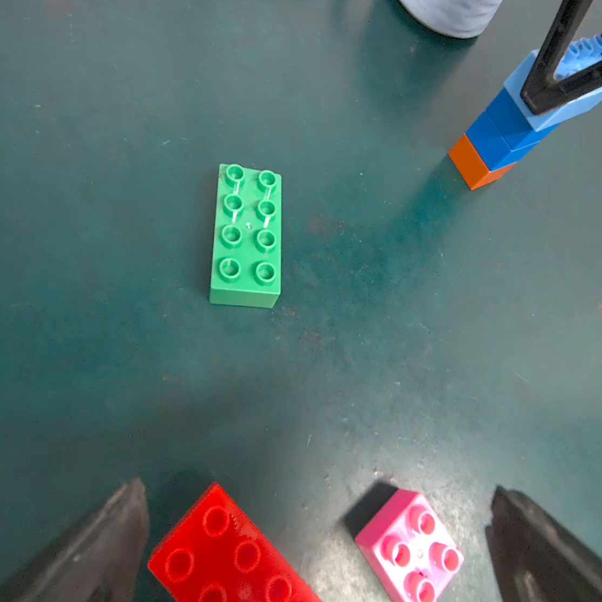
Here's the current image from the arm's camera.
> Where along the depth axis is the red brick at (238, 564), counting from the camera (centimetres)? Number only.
13
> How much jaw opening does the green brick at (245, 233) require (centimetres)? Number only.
3
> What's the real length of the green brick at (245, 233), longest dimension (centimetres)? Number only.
7
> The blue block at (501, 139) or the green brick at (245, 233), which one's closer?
green brick
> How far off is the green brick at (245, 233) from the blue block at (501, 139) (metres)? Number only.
0.17
